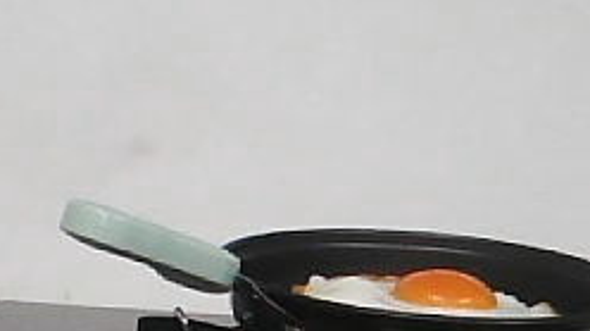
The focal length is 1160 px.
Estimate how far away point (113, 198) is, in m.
0.732
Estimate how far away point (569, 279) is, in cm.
49.5
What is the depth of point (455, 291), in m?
0.475
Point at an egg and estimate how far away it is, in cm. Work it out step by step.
Location: (429, 291)
Edges: (306, 282), (519, 297)
Size in pixels = √((519 − 306)² + (297 − 282)²) = 214 px
Real size ≈ 9.0 cm
Depth = focal length × real size ÷ size in pixels = 1160 × 9.0 ÷ 214 = 48.8 cm
